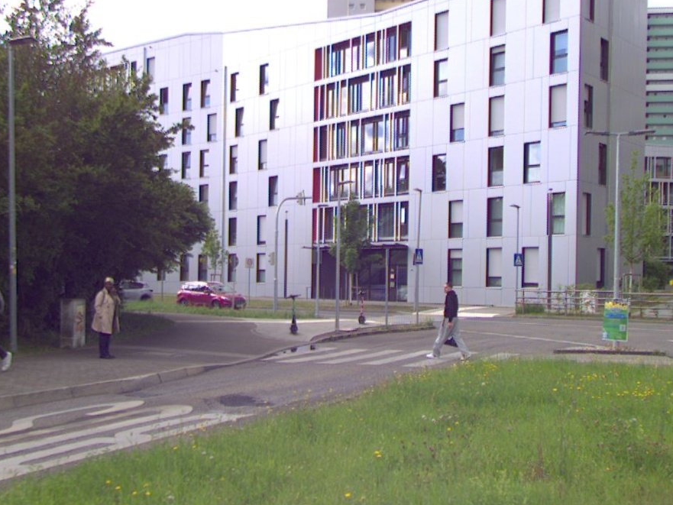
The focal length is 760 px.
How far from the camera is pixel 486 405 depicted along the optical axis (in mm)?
8082

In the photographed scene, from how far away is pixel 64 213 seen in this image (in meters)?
17.6

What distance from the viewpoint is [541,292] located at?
35798 millimetres

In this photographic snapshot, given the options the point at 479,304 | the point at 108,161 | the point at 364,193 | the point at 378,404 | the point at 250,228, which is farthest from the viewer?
the point at 250,228

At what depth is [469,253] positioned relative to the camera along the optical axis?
4539 centimetres

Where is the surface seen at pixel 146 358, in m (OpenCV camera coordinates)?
(-3.65, 1.95, 14.22)

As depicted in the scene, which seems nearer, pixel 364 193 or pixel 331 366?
pixel 331 366

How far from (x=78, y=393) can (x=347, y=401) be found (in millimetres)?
4090

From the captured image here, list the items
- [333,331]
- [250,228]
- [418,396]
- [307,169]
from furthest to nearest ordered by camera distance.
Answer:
[250,228], [307,169], [333,331], [418,396]

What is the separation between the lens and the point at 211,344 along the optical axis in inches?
783

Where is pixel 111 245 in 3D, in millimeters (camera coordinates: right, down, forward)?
(-6178, -192, 20453)

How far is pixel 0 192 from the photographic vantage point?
16468 millimetres

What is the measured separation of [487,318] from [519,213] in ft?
40.0

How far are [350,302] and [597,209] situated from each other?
14.4m

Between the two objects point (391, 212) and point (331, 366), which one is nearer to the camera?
point (331, 366)

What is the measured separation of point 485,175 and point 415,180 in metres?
4.92

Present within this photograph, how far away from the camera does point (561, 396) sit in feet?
28.5

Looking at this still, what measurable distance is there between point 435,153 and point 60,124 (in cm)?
3110

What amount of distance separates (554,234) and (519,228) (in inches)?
76.6

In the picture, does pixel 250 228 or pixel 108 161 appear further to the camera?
pixel 250 228

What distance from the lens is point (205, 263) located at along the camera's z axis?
52.2 metres

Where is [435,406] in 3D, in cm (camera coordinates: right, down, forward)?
(107, 161, 829)

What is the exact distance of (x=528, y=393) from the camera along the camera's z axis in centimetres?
872
